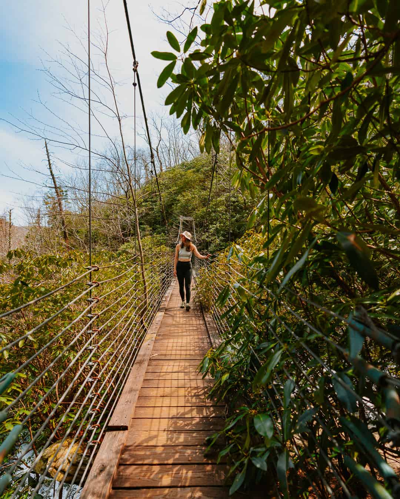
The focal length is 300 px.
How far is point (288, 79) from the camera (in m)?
1.437
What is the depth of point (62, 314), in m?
3.695
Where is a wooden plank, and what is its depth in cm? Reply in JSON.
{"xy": [137, 373], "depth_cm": 329.8}
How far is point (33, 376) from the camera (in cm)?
376.2
